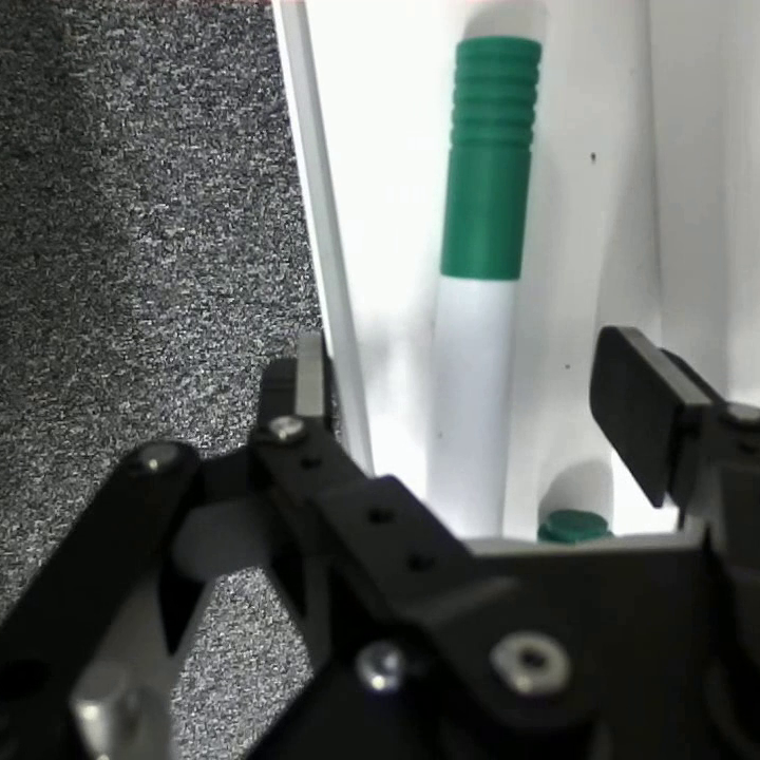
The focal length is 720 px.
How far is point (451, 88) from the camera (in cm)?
14.4
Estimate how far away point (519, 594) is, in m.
0.081
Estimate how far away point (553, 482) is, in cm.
16.7
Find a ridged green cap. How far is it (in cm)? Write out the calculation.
Position in the image: (495, 59)
Edge pixels: (450, 154), (529, 160)
Apparent size = √((529 − 450)² + (160 − 154)²) = 79 px
True size ≈ 1.5 cm
Depth = focal length × true size / apparent size = 720 × 1.5 / 79 = 13.7 cm
